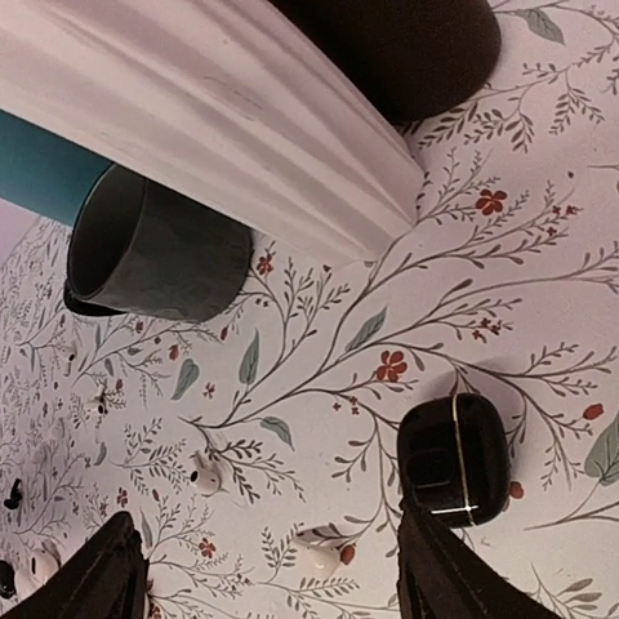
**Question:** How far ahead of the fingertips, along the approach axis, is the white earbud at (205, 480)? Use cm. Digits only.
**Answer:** 12

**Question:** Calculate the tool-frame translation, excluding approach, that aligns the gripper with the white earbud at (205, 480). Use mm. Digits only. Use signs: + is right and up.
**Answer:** [-35, -110]

